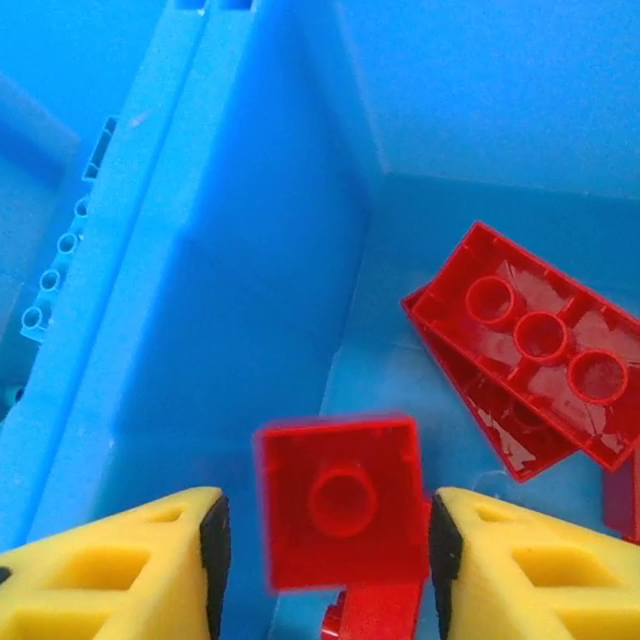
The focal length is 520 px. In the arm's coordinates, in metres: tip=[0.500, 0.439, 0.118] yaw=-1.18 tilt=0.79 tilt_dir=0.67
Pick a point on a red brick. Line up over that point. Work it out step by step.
Red brick: at (336, 500)
Going straight down, the gripper lands at: (356, 505)
Offset right in the picture: about -0.004 m
Offset up in the picture: about 0.001 m
Picture right, in the arm's axes = (cos(yaw), sin(yaw)) = (cos(-1.18), sin(-1.18)) = (0.381, -0.925)
Picture up, in the arm's axes = (-sin(yaw), cos(yaw)) = (0.925, 0.381)
Move = offset right * picture right + offset up * picture up = -0.004 * (0.381, -0.925) + 0.001 * (0.925, 0.381) = (-0.001, 0.004) m
Goal = tip + move = (0.500, 0.439) + (-0.001, 0.004) = (0.499, 0.443) m
Length of the move = sqrt((-0.001)^2 + 0.004^2) = 0.004 m
Lined up to begin with (within 0.02 m)? 0.004 < 0.02, so yes
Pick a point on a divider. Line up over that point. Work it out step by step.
Divider: at (183, 214)
Going straight down, the gripper lands at: (356, 505)
Offset right in the picture: about -0.021 m
Offset up in the picture: about 0.051 m
Picture right, in the arm's axes = (cos(yaw), sin(yaw)) = (cos(-1.18), sin(-1.18)) = (0.381, -0.925)
Picture up, in the arm's axes = (-sin(yaw), cos(yaw)) = (0.925, 0.381)
Move = offset right * picture right + offset up * picture up = -0.021 * (0.381, -0.925) + 0.051 * (0.925, 0.381) = (0.039, 0.039) m
Goal = tip + move = (0.500, 0.439) + (0.039, 0.039) = (0.539, 0.478) m
Length of the move = sqrt(0.039^2 + 0.039^2) = 0.055 m
Lined up to begin with (within 0.02 m)? 0.055 >= 0.02, so no
